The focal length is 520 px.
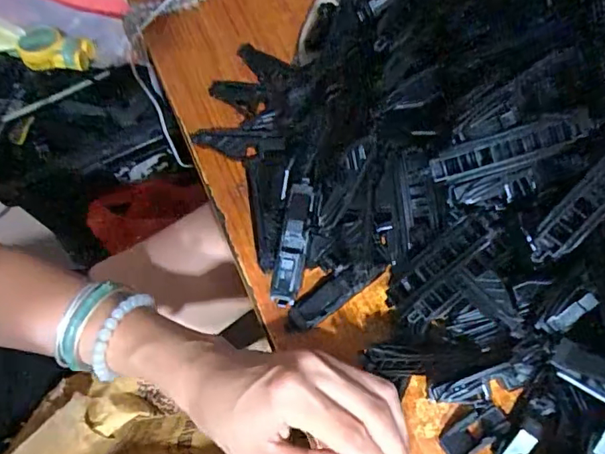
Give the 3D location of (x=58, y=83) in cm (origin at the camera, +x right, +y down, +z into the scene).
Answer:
(-37.6, -21.9, 79.2)

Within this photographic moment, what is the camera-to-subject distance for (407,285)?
1.000 feet

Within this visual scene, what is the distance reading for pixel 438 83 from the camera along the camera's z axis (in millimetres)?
311

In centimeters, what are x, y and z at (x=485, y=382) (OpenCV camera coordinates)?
(10.7, 9.1, 30.3)

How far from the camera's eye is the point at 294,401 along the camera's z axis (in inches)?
9.94

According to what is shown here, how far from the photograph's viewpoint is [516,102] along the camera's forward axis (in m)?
0.277

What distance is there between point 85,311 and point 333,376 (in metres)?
0.163

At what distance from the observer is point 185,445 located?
580 millimetres

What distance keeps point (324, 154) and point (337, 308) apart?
99 mm

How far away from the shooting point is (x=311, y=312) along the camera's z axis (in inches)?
12.65

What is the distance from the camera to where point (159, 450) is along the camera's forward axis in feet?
1.782

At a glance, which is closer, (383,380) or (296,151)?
(383,380)

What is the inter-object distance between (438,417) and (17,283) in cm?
27.9

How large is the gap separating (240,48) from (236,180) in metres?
0.108

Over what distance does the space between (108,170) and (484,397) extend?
0.658 meters

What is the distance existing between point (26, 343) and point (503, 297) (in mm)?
297

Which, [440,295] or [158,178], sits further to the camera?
[158,178]

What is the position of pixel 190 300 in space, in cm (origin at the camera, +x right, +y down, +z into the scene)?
(-9.9, 6.5, 45.2)

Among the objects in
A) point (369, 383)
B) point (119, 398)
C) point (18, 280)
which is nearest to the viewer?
point (369, 383)

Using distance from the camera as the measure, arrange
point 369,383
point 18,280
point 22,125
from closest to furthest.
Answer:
point 369,383 < point 18,280 < point 22,125

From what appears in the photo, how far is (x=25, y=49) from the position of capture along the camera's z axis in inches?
31.46

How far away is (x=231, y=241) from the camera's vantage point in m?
0.353

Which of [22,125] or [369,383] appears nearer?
[369,383]
